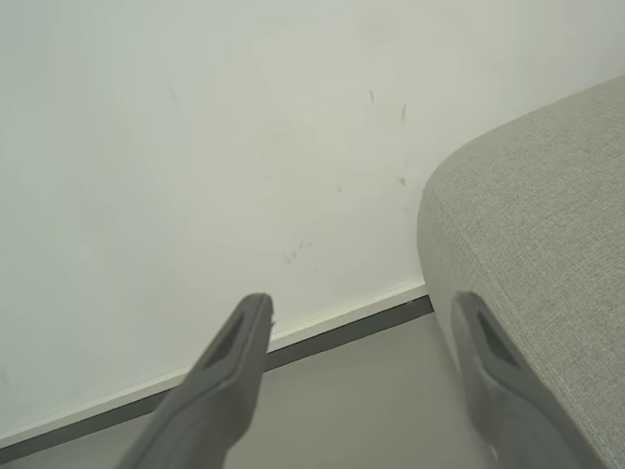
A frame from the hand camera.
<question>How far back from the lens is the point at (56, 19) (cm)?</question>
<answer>57.1 cm</answer>
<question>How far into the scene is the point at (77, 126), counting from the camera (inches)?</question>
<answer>24.6 in</answer>
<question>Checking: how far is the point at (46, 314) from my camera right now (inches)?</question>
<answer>29.7 in</answer>
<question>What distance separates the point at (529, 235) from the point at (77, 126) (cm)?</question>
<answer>56.3 cm</answer>
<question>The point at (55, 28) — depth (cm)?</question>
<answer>57.6 cm</answer>
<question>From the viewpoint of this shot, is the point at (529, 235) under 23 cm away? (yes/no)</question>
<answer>no</answer>
